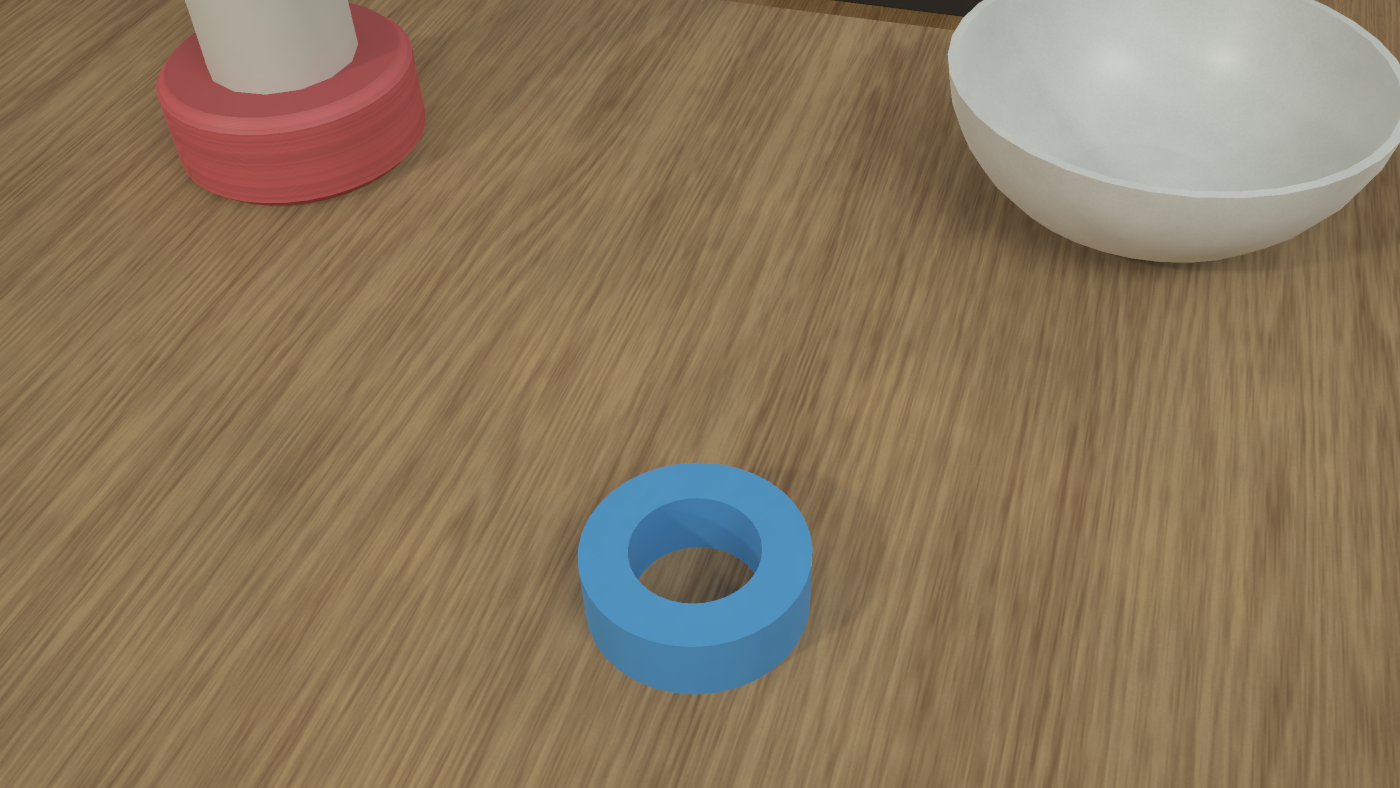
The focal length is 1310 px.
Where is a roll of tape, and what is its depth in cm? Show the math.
Pixel: (696, 632)
Edge pixels: (580, 579), (810, 579)
Apparent span = 810 − 580 = 230 px
True span ≈ 5.4 cm
Distance = focal length × true span / apparent span = 1310 × 5.4 / 230 = 30.8 cm
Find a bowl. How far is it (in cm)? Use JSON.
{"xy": [1174, 118], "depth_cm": 45.7}
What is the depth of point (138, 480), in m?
0.360
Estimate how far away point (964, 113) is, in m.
0.397
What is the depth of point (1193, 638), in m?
0.313
